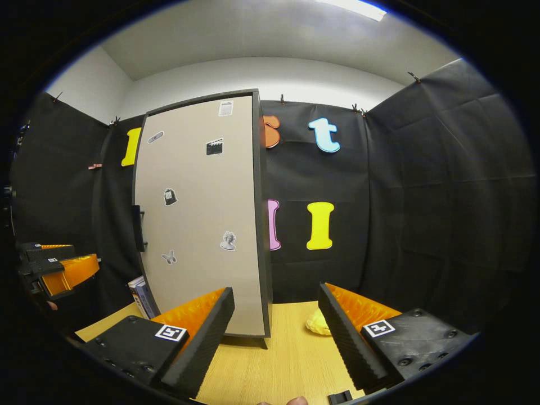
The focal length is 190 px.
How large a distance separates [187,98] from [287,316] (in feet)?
5.419

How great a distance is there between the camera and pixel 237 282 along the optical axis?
412 mm

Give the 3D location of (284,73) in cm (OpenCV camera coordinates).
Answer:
(12.3, -122.1, 114.1)

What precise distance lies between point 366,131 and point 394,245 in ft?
2.902

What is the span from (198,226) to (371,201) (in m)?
1.039

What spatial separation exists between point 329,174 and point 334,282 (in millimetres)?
806

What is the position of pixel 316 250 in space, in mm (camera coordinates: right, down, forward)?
(288, 337, 1061)

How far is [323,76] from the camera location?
3.742ft

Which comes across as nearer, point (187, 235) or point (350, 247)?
point (187, 235)

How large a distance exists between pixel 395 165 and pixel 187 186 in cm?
102.3

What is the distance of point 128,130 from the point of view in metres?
0.880

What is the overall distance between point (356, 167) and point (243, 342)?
123.9cm

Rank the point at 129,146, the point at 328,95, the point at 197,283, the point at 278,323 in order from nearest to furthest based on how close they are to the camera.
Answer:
the point at 197,283 < the point at 278,323 < the point at 129,146 < the point at 328,95

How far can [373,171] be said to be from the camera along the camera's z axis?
40.30 inches

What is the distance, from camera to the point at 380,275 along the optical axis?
86.4 cm

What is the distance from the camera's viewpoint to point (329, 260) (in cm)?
106.1

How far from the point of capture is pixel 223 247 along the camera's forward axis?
0.415 m

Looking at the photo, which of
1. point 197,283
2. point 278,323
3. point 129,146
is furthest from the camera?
point 129,146

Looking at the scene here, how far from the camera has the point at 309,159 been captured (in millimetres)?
1070

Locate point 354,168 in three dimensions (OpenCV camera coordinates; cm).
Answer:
(55.0, -25.5, 108.0)

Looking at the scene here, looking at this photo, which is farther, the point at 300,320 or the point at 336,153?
the point at 336,153

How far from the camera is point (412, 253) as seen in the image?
2.193ft
